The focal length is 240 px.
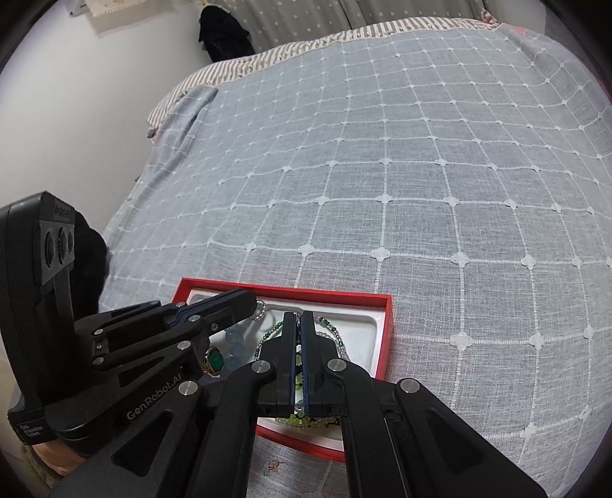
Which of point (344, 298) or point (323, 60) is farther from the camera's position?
point (323, 60)

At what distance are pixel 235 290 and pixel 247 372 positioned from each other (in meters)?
0.086

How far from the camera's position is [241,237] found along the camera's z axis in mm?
285

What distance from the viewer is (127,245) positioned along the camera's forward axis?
46.0 cm

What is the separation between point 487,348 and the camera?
120 mm

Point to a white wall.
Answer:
[77, 115]

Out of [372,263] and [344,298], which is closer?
[344,298]

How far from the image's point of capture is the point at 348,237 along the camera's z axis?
0.223 meters

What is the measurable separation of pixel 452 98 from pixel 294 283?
445mm

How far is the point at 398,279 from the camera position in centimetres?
18.0

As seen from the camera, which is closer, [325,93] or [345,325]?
[345,325]

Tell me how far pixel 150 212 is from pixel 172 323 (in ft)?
1.651

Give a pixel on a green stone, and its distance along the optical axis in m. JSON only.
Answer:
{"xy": [214, 360], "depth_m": 0.150}

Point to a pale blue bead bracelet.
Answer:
[233,339]

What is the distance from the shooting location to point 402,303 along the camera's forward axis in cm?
16.8

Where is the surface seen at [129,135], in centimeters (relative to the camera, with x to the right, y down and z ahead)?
(-126.7, -92.4, 122.0)

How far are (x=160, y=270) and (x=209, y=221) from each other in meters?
0.113

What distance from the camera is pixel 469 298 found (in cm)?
14.6

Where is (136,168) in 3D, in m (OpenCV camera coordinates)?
(-1.211, -0.674, 1.336)

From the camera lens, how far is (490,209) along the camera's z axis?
0.174m

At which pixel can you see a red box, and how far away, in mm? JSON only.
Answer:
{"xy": [306, 293], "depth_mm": 144}
